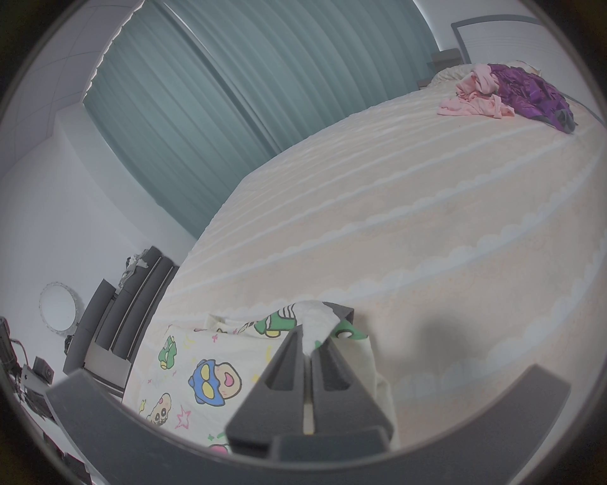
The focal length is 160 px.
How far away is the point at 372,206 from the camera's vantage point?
0.622ft

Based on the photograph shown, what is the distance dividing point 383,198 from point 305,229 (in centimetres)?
11.2

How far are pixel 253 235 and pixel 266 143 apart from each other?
1.300m

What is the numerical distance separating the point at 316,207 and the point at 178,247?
7.090 feet

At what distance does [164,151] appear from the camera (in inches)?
48.41

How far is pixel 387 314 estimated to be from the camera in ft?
0.342

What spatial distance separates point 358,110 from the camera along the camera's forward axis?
105.7cm

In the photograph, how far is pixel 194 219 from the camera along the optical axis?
1830 millimetres

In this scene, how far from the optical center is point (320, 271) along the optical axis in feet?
0.542

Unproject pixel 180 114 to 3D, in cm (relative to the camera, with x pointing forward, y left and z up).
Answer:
(101.4, 112.0, 117.4)

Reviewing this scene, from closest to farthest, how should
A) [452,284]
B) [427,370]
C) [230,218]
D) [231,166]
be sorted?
[427,370], [452,284], [230,218], [231,166]

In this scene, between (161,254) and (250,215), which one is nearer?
(250,215)

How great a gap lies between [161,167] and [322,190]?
2.032 metres

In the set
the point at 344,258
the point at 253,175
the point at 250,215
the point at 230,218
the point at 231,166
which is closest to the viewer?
the point at 344,258

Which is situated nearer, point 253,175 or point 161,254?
point 253,175

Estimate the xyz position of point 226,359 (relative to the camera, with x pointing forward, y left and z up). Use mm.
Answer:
(97, 55, -84)

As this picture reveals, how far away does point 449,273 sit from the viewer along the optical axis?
95 mm

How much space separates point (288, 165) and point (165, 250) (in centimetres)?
188.0

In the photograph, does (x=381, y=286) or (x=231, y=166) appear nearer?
(x=381, y=286)

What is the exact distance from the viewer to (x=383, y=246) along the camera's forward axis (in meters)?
0.144

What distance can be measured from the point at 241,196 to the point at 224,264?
0.488 metres

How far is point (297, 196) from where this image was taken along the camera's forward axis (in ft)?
1.079

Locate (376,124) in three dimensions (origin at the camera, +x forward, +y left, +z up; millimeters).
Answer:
(433, -238, 387)
